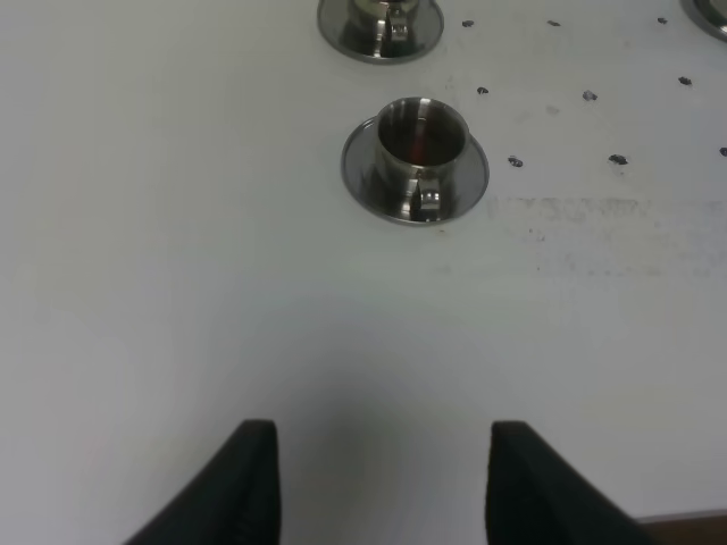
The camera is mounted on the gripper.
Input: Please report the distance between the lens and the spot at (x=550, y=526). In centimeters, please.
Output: 9.0 cm
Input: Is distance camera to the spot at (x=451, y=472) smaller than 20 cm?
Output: nope
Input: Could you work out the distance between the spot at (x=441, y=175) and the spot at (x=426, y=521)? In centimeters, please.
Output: 19.4 cm
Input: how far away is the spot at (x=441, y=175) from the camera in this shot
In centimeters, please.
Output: 40.8 cm
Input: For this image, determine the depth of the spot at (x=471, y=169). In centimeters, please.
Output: 44.2 cm
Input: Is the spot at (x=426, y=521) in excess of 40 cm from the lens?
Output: nope
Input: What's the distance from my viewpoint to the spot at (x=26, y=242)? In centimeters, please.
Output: 40.0 cm
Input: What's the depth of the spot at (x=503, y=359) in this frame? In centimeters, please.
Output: 38.2 cm
